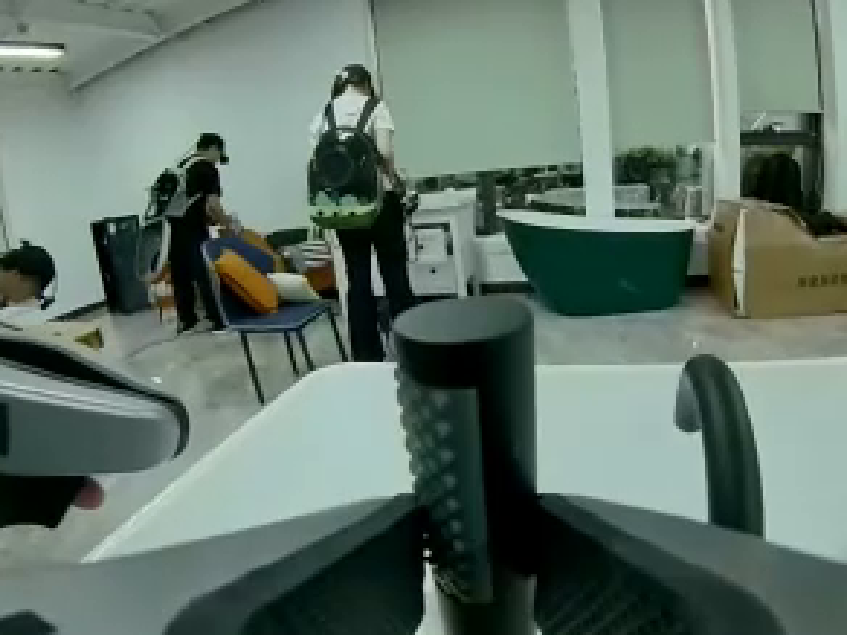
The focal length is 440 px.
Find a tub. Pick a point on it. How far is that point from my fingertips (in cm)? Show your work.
Where the fingertips would meet: at (465, 477), depth ~ 10.7 cm
Tub: at (587, 268), depth ~ 249.7 cm
Ahead = object depth - fingertip depth = 249.7 - 10.7 = 239.0 cm
Right of the fingertips ~ 55.4 cm
Down from the fingertips ~ -7.2 cm
Distance = sqrt(ahead**2 + right**2 + down**2) = sqrt(239.0**2 + 55.4**2 + (-7.2)**2) = 245.4 cm
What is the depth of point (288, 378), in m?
2.056
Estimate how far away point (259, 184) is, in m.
3.387
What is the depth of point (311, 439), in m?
0.745
